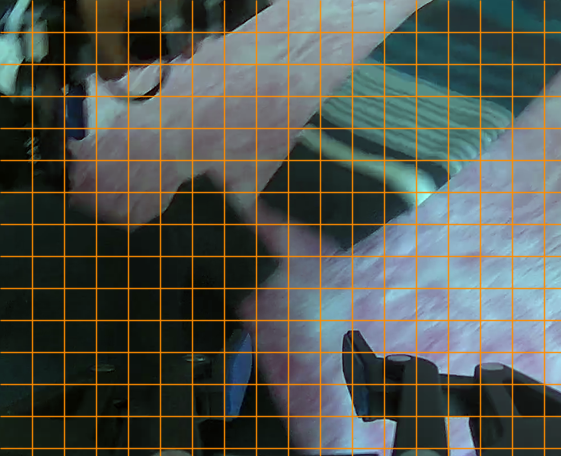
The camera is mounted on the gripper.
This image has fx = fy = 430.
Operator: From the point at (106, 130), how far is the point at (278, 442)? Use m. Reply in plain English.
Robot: Estimated: 0.389 m.
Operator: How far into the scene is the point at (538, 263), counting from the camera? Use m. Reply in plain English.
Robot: 0.203 m, roughly.
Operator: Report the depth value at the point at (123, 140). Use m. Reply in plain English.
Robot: Approximately 0.423 m.
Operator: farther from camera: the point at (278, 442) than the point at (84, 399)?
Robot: yes
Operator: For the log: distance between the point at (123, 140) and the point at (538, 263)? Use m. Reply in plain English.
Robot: Looks like 0.394 m.
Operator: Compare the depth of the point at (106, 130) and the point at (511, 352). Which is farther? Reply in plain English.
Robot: The farther one is the point at (106, 130).
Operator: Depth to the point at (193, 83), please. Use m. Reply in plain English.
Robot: Maybe 0.428 m.
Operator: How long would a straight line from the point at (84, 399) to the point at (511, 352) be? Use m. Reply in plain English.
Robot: About 0.194 m.
